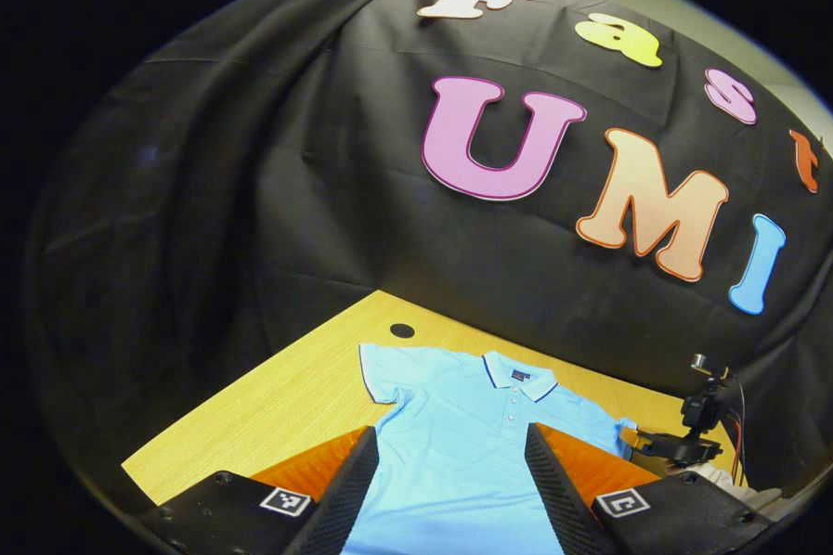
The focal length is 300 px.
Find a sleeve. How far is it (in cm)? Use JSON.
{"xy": [396, 367], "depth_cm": 51.2}
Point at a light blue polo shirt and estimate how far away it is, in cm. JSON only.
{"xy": [459, 406], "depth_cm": 46.2}
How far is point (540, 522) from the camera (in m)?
0.267
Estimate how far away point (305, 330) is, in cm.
78.3
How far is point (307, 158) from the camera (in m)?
0.597
